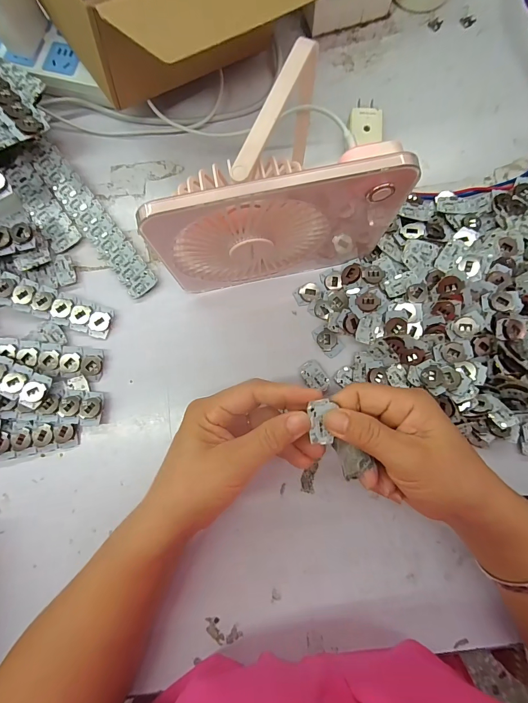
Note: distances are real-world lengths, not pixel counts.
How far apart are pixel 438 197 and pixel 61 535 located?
0.465 meters

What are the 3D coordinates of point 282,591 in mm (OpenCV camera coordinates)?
(15, 203, 286)

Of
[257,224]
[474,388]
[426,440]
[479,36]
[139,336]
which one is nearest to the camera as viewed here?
[426,440]

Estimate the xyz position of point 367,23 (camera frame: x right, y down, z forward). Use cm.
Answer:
(11.2, -35.3, 36.5)

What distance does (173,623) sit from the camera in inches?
11.16

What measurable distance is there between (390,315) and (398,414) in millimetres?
105

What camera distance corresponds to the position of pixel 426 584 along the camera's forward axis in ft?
0.931

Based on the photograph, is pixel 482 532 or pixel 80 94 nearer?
pixel 482 532

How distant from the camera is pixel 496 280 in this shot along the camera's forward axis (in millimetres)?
300

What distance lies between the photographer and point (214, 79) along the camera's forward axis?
35.3 centimetres

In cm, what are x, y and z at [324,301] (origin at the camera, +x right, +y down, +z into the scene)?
(5.6, -4.6, 31.6)

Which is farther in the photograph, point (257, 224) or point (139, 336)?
point (139, 336)

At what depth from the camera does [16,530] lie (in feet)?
0.982

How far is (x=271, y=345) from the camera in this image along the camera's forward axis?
320mm

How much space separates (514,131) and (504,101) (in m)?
0.033

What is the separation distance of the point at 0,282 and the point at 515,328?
45.4cm

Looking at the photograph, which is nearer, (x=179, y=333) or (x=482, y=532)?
(x=482, y=532)

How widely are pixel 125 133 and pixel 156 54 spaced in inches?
5.01

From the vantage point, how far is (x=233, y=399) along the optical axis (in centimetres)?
23.2

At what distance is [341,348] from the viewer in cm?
31.3

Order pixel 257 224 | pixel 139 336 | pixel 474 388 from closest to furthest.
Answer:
pixel 257 224, pixel 474 388, pixel 139 336

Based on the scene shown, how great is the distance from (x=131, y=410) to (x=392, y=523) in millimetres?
251

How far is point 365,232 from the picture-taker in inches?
12.53
